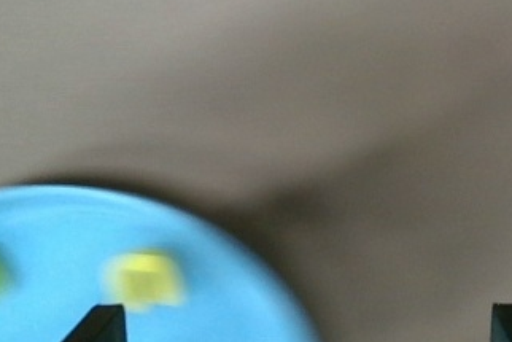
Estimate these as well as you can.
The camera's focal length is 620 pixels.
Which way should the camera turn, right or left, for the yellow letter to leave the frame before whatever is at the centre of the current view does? right
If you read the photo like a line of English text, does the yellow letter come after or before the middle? before
